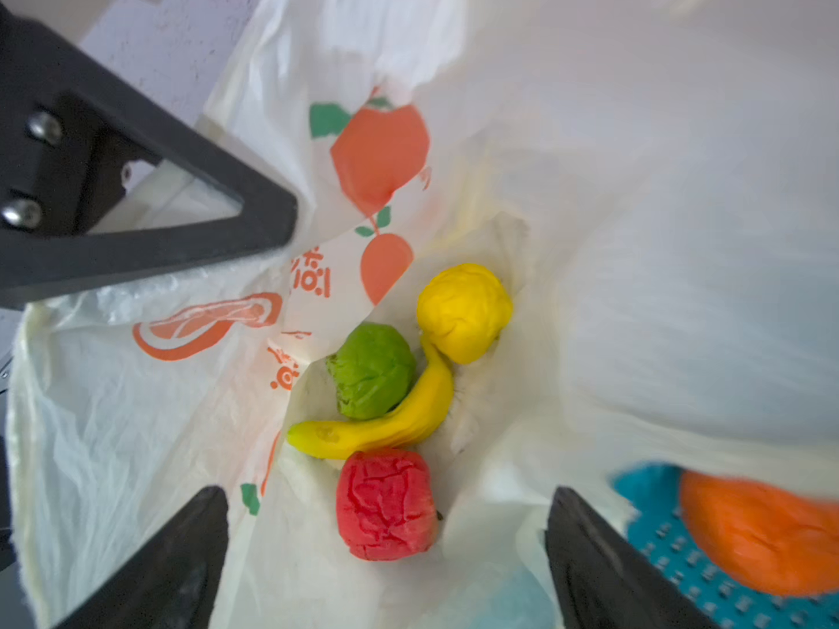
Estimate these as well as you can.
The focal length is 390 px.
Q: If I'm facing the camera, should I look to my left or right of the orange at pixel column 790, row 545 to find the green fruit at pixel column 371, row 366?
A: right
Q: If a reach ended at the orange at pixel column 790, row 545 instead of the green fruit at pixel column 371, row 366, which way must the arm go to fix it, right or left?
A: left
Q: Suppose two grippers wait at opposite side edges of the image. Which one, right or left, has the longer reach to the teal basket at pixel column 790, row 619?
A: left
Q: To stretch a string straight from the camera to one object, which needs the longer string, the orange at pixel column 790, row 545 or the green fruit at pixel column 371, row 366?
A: the green fruit
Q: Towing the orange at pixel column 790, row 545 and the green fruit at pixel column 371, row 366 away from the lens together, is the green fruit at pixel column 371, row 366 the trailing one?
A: no
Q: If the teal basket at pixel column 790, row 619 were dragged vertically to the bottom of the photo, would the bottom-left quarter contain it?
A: no
